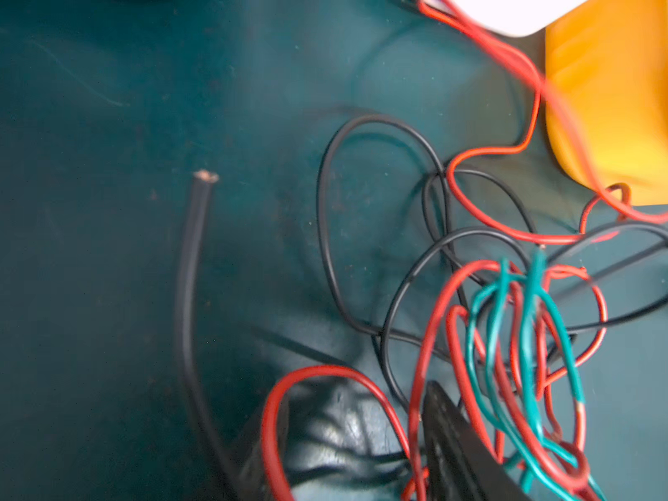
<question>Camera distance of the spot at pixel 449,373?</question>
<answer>About 13.1 cm.</answer>
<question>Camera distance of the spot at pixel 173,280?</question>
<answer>About 8.8 cm.</answer>
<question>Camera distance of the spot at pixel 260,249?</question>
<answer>About 9.9 cm.</answer>
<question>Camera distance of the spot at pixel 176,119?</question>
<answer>About 9.0 cm.</answer>
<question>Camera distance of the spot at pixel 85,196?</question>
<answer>About 8.0 cm.</answer>
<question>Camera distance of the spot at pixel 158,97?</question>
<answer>About 8.8 cm.</answer>
